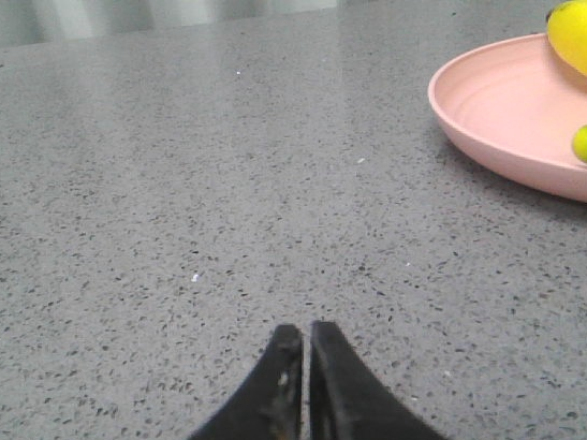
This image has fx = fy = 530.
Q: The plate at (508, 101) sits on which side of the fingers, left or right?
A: Right
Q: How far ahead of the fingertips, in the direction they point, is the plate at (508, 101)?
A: 231 mm
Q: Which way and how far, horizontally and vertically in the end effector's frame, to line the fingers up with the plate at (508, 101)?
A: Right 128 mm / up 35 mm
